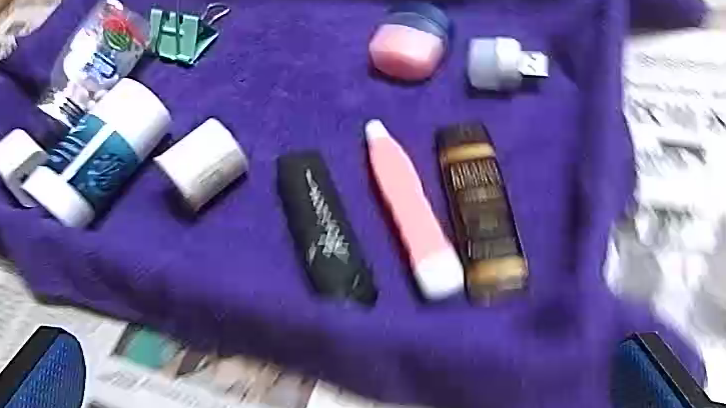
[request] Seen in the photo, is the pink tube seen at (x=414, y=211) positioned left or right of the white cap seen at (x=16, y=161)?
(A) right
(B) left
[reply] (A) right
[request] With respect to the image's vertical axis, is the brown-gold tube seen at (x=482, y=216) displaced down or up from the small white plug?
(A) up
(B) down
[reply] (B) down
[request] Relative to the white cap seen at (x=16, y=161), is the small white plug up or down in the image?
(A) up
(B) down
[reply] (A) up
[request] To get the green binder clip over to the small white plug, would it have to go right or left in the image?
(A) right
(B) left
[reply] (A) right
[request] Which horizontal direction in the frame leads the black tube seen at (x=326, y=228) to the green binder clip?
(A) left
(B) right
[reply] (A) left
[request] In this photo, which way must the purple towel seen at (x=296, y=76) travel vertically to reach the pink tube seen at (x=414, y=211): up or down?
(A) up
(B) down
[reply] (B) down
